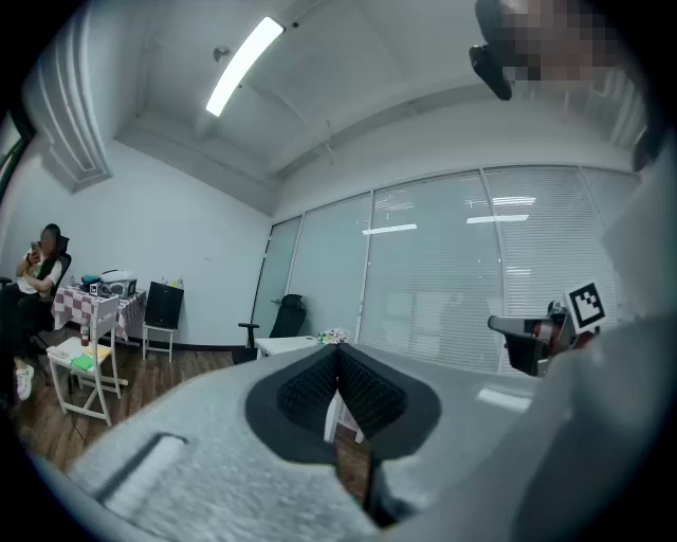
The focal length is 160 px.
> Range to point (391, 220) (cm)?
146 cm
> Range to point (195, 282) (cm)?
186 cm
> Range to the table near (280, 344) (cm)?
112 cm
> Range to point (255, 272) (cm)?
264 cm
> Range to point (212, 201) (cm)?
201 cm
